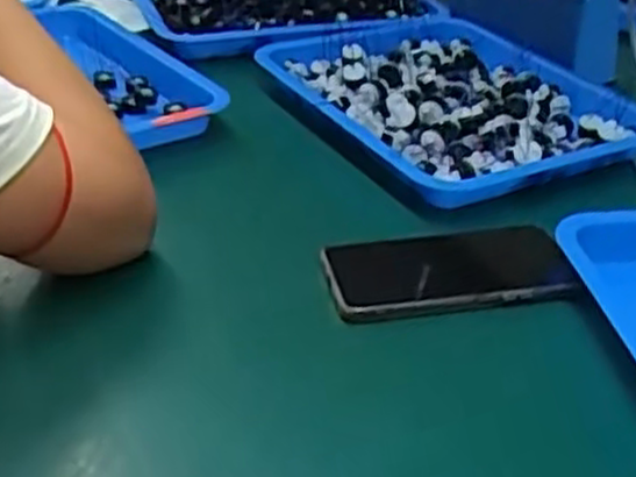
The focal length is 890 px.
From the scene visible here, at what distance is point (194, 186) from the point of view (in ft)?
2.25

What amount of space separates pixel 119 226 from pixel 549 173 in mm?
336

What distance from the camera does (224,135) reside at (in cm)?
77.3

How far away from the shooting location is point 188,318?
0.56 m

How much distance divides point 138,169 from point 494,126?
30.2 cm

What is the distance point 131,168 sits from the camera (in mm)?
568

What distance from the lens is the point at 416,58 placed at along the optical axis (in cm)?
87.4

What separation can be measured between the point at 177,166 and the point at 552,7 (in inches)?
16.51

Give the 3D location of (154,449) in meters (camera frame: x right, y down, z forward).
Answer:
(-0.087, 0.112, 0.478)

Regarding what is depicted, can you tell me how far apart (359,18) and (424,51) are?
97 mm

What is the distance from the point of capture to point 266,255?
605mm

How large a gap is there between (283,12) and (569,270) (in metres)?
0.53

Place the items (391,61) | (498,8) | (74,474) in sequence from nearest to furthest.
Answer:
(74,474) → (391,61) → (498,8)

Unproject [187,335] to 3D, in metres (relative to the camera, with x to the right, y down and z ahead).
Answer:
(-0.079, 0.059, 0.547)

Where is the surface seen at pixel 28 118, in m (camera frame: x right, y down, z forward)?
(-0.159, -0.066, 0.496)

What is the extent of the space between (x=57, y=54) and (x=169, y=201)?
13.0 cm

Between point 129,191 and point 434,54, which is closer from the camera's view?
point 129,191

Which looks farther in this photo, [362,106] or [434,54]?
[434,54]

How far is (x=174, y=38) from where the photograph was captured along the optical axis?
35.75 inches

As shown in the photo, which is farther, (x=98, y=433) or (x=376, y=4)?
(x=376, y=4)

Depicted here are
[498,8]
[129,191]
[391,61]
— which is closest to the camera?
[129,191]

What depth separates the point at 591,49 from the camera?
88.5 centimetres

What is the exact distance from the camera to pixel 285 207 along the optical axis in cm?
64.7
